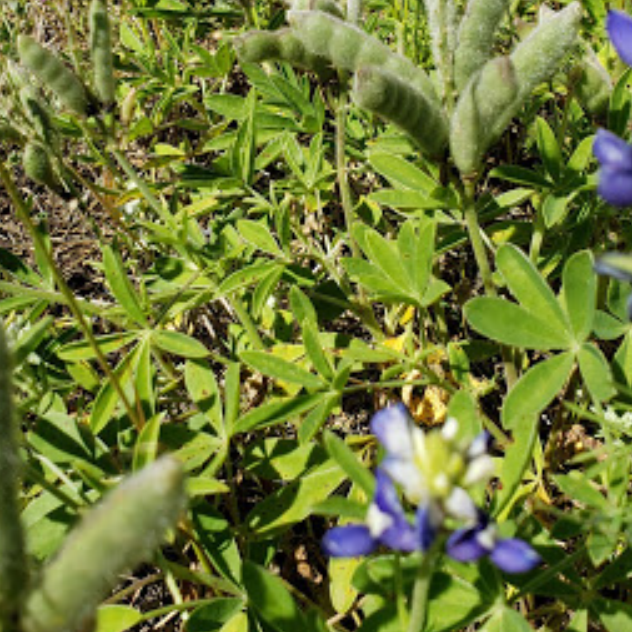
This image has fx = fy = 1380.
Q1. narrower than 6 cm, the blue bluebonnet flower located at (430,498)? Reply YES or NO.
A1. YES.

